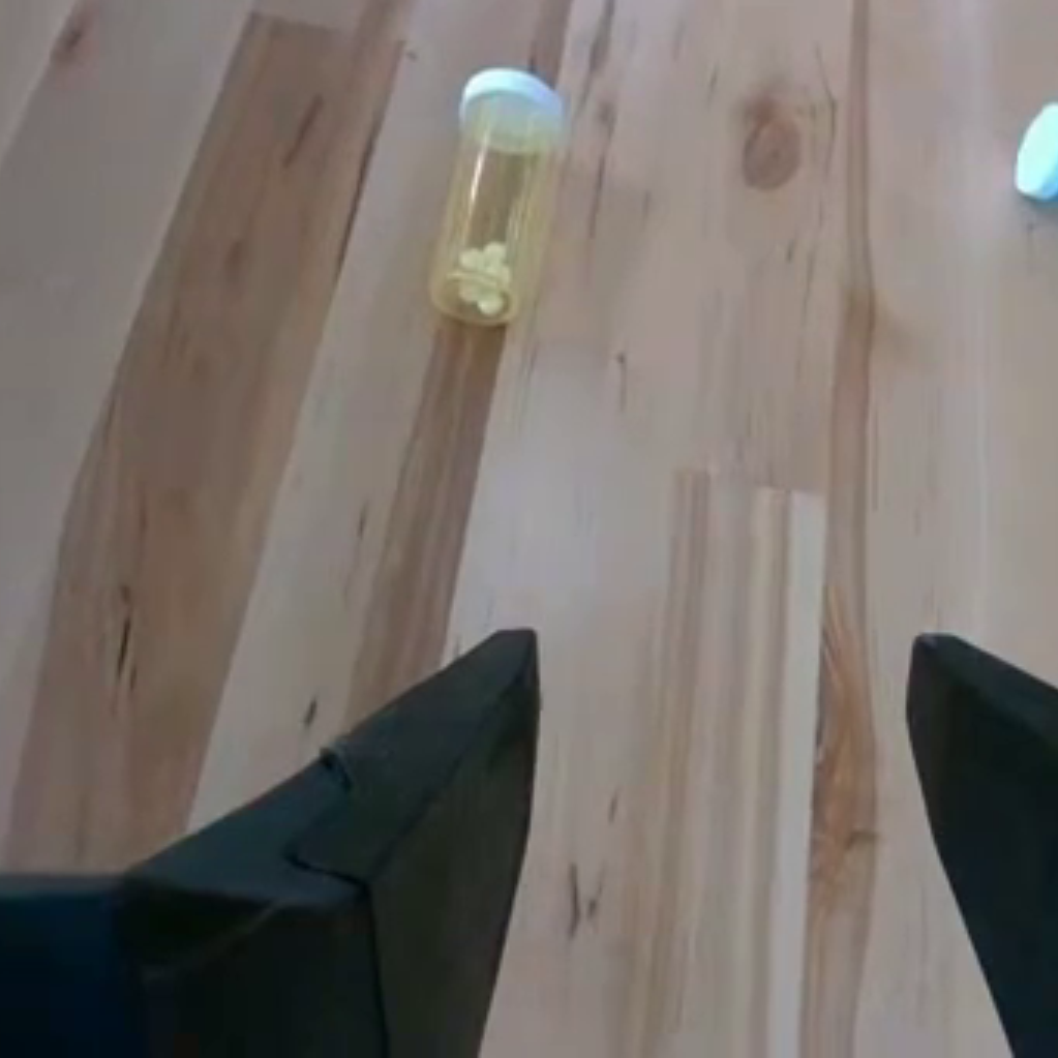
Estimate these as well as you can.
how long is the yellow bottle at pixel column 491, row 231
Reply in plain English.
Taking its longest dimension, the yellow bottle at pixel column 491, row 231 measures about 6.3 cm.
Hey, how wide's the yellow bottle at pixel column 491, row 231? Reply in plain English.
The yellow bottle at pixel column 491, row 231 is approximately 2.7 cm in width.
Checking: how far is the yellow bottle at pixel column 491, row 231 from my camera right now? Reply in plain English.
From the viewpoint of this photo, the yellow bottle at pixel column 491, row 231 is 26.7 cm away.
